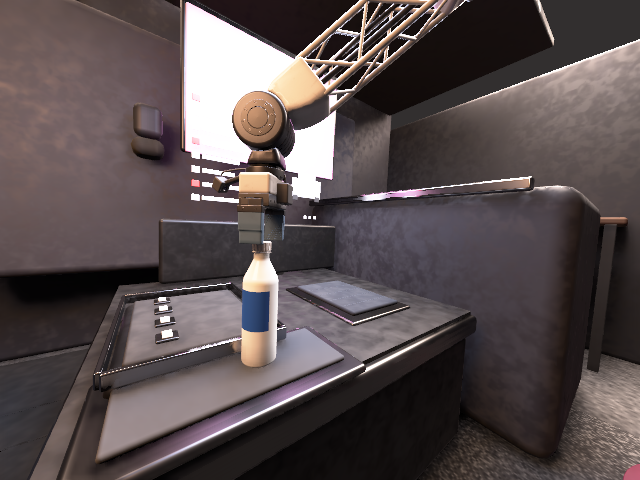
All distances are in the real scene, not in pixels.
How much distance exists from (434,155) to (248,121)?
2.239 meters

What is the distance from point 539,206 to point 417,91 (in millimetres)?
1794

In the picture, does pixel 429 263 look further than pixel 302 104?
Yes

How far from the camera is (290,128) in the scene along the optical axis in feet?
1.292

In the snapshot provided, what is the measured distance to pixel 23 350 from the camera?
108.8cm

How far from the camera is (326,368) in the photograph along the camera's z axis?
0.407 meters

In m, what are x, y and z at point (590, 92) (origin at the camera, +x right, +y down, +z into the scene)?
(1.645, -0.897, 1.391)

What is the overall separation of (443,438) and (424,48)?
6.806ft

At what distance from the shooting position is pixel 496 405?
30.00 inches

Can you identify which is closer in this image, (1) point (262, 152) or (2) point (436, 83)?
(1) point (262, 152)

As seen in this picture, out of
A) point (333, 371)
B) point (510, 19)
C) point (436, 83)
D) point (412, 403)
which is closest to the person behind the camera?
point (333, 371)

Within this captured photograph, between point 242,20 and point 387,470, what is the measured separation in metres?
2.118

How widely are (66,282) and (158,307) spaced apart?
1.054 metres

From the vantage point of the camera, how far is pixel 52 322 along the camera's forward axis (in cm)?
113.7

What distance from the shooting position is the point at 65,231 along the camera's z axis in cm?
92.1

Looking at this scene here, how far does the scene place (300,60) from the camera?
356 mm

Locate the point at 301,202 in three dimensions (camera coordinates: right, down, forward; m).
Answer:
(-0.127, -0.257, 1.565)

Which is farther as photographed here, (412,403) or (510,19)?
(510,19)

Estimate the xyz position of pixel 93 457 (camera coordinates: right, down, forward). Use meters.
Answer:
(-0.238, 0.229, 0.240)

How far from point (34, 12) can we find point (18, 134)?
44.8 centimetres

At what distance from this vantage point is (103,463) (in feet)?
0.771

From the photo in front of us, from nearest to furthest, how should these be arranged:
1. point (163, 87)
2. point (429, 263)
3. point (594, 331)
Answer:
point (429, 263), point (163, 87), point (594, 331)

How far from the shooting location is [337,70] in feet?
1.268
